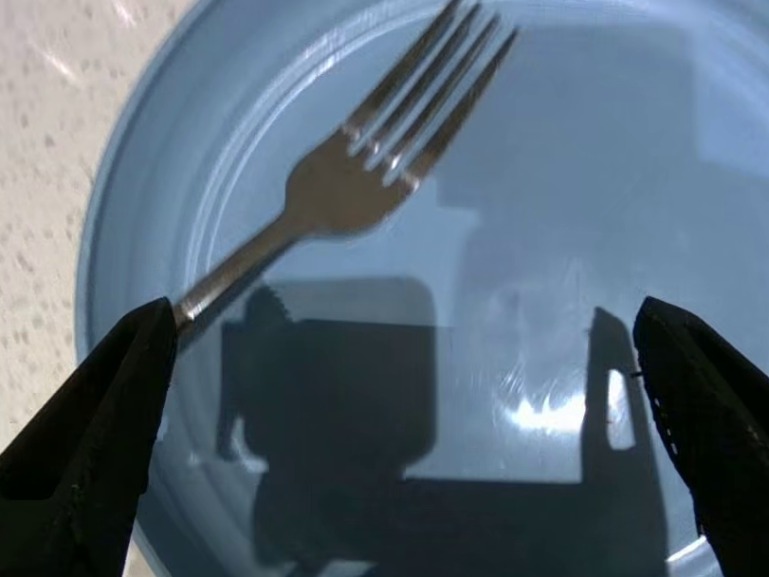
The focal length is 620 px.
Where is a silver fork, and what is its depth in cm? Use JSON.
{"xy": [342, 198], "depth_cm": 15.4}
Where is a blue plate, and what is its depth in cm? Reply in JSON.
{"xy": [414, 509], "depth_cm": 14.7}
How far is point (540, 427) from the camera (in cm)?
14.3
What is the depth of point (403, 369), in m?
0.150
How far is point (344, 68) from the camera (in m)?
0.154
